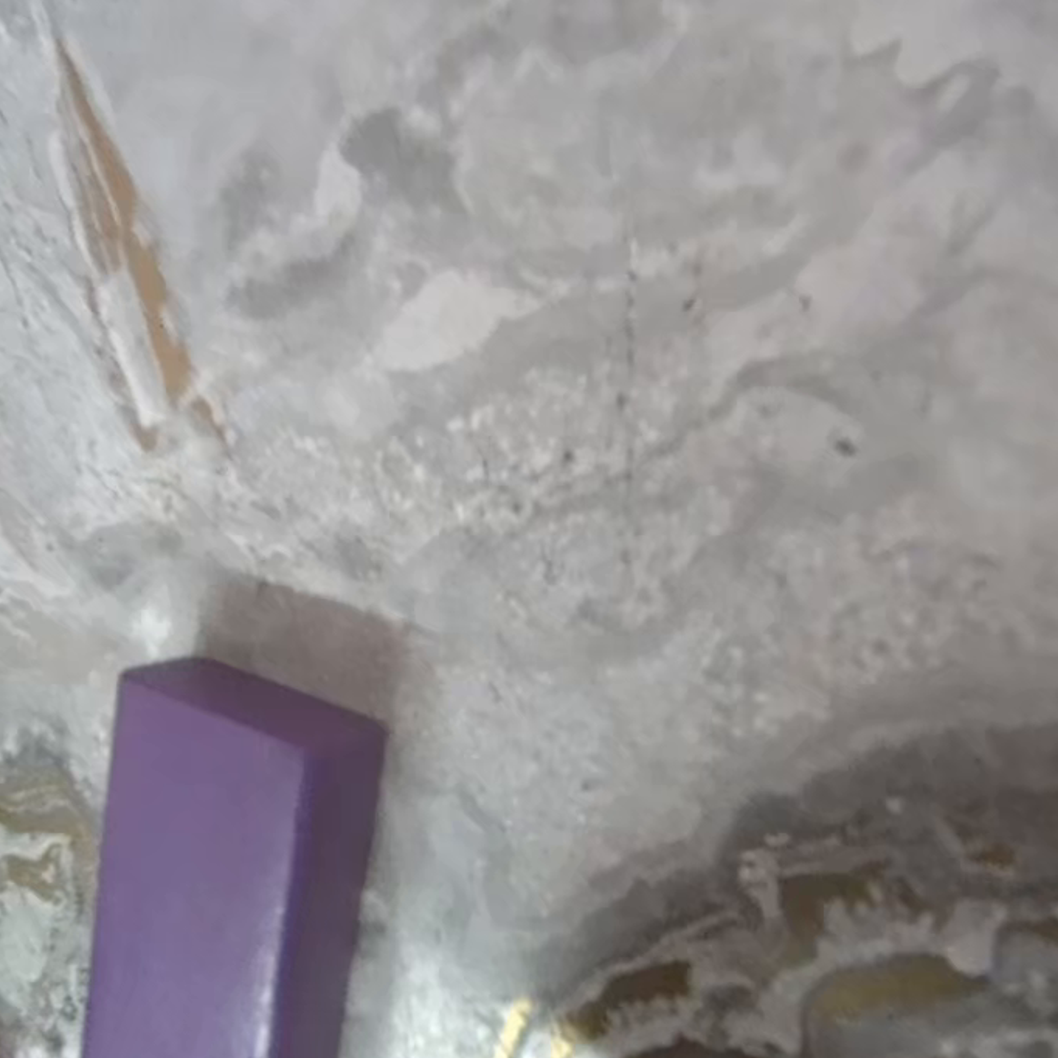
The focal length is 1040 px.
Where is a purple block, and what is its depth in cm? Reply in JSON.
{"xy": [238, 832], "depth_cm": 11.4}
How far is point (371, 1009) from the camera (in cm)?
12.6
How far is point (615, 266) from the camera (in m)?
0.102
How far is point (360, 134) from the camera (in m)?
0.116
